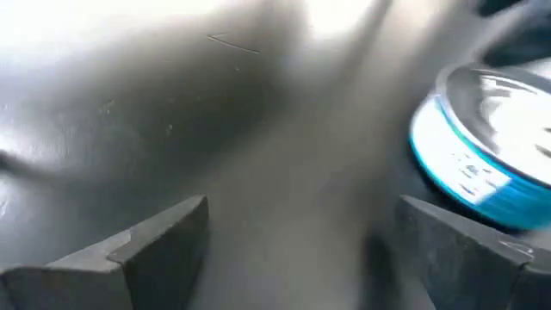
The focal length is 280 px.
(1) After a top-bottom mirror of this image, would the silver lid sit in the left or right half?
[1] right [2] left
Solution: [1] right
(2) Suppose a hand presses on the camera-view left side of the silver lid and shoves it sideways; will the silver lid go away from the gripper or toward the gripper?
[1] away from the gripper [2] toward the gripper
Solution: [1] away from the gripper
